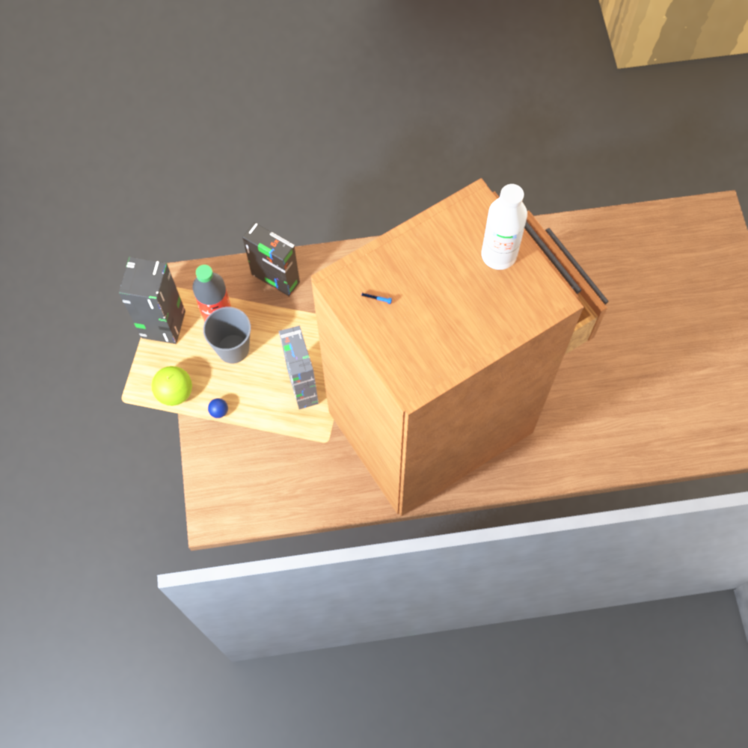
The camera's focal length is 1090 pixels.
The cup located at 228,333 lies at a distance from the ball located at 218,408 of about 0.17 m.
The cup located at 228,333 has a depth from the camera of 2.18 m.
Comparing the box located at 271,259 with the spot at pixel 376,152, the nearer to the camera is the box located at 271,259.
Weighing the spot at pixel 470,179 against the spot at pixel 663,336 for camera distance, the nearer is the spot at pixel 663,336.
